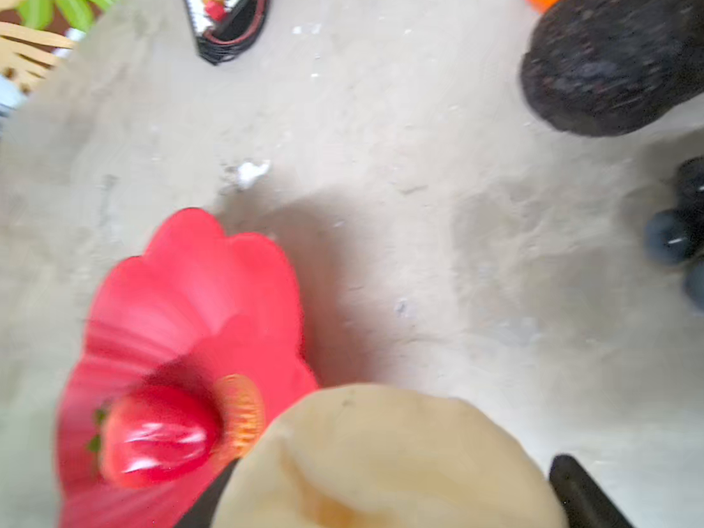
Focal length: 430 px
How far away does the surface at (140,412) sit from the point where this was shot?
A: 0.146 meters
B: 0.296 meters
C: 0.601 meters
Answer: B: 0.296 meters
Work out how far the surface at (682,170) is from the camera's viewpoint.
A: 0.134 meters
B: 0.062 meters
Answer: A: 0.134 meters
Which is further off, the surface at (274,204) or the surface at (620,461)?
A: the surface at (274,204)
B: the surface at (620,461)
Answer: A: the surface at (274,204)
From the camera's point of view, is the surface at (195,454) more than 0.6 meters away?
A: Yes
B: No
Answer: B: No
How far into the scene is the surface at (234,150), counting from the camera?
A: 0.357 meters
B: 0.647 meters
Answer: A: 0.357 meters
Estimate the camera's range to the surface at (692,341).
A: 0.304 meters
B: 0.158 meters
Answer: B: 0.158 meters
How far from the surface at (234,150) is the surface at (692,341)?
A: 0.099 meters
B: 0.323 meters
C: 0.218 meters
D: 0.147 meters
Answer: B: 0.323 meters
